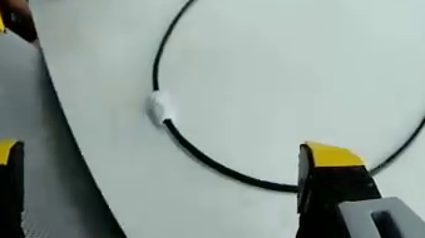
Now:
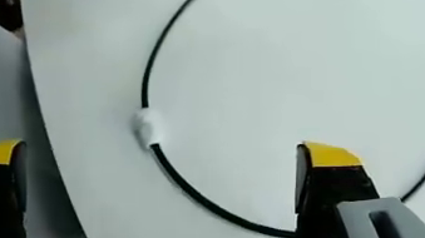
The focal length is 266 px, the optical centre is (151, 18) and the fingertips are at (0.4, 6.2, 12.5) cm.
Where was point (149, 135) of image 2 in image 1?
[161, 113]
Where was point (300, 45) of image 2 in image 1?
[291, 41]
